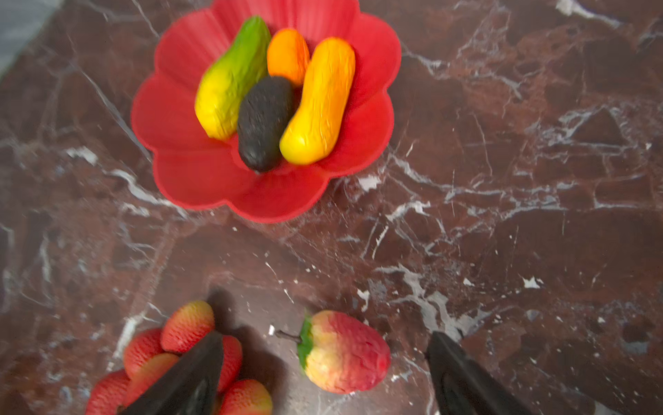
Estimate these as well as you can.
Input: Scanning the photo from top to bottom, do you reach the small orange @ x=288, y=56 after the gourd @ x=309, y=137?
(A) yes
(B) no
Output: (B)
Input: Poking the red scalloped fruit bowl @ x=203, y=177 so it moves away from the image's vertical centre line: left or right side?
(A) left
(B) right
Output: (B)
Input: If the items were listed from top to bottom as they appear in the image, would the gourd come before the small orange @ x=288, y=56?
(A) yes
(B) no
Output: (B)
